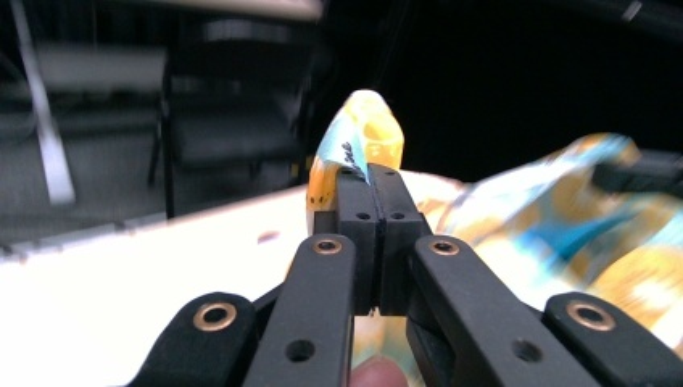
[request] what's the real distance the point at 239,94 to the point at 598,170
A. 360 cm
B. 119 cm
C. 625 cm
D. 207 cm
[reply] B.
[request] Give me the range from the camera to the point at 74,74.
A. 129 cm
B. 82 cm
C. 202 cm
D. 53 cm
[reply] A.
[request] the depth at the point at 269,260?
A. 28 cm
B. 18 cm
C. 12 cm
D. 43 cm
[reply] D.
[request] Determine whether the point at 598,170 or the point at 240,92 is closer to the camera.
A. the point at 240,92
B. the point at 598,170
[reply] B.
